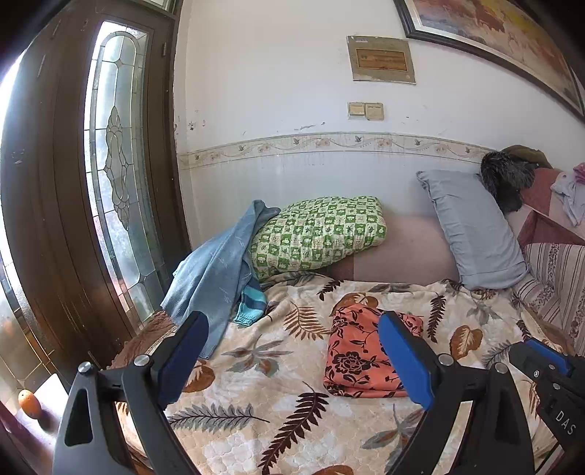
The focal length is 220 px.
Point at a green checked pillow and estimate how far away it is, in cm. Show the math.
Location: (311, 233)
Edge pixels: (250, 251), (382, 214)
Size in the image = sqrt((382 - 250)**2 + (251 - 214)**2) = 137 px
Real size ~ 49.8 cm
Distance from the camera = focal length * real size / size in the image = 220 * 49.8 / 137 = 80.0 cm
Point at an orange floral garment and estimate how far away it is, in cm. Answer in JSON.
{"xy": [358, 368], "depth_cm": 40.2}
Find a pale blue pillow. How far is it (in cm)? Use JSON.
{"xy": [464, 216], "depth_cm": 67.4}
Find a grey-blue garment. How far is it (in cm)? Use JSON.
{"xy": [210, 281], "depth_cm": 69.3}
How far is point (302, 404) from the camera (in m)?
0.372
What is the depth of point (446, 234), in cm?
73.8
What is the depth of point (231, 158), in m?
1.122
